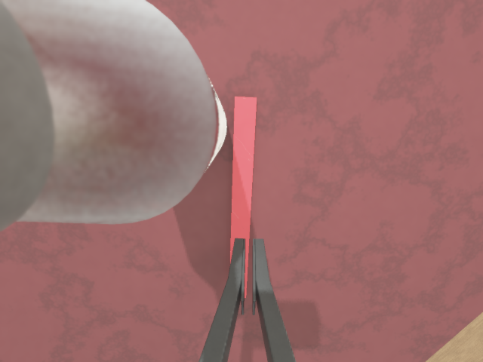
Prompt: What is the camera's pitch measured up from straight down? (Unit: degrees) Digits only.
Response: 14

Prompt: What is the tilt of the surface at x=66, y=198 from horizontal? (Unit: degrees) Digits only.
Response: 63

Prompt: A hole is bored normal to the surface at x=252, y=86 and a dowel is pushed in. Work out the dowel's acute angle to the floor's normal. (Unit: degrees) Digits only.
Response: 0

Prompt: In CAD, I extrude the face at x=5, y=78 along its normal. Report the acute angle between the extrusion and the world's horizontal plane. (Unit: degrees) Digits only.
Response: 0

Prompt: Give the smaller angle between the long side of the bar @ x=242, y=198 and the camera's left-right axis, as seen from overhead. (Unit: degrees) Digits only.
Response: 88

